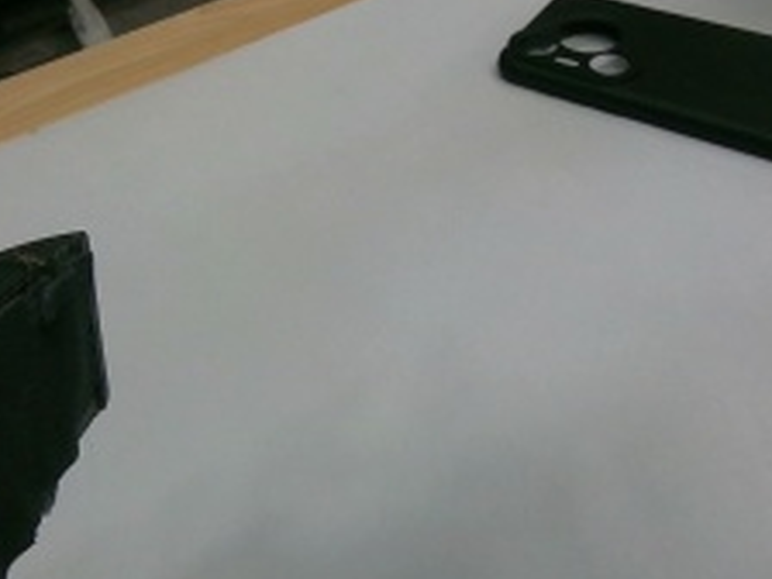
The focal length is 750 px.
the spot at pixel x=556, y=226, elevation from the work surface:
0.0cm.
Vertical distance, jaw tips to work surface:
11.4cm.
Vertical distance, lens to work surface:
20.0cm.
